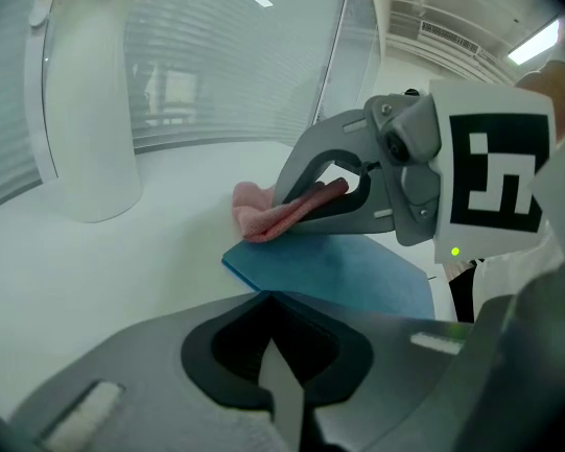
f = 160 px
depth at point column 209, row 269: 12.6 cm
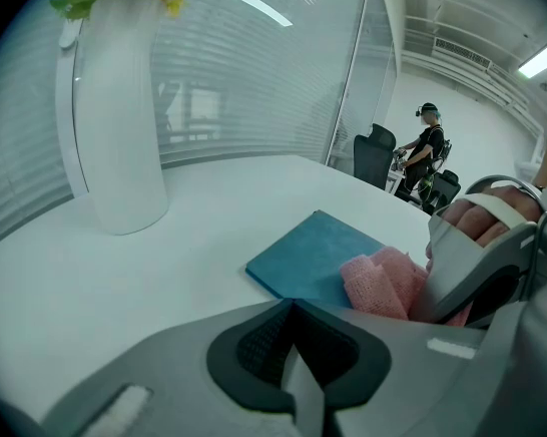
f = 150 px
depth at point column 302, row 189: 32.9 cm
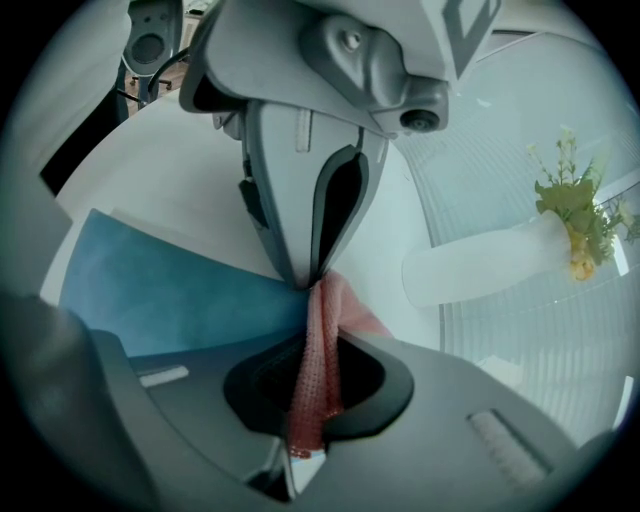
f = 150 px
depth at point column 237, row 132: 9.2 cm
